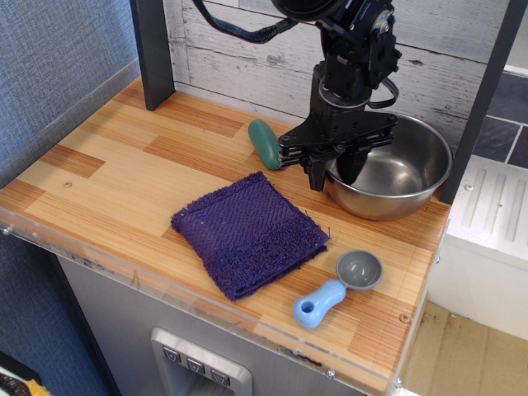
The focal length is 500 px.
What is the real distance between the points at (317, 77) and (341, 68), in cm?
4.5
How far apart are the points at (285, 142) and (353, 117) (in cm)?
5.7
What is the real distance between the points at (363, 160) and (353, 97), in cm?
8.2
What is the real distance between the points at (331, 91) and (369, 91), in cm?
2.8
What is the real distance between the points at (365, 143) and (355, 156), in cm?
1.4
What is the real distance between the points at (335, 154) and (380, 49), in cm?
11.9
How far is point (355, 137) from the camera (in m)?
0.409
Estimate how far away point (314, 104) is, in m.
0.416
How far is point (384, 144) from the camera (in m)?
0.437
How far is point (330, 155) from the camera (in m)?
0.430
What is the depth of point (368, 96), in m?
0.370
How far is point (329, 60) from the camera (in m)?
0.355
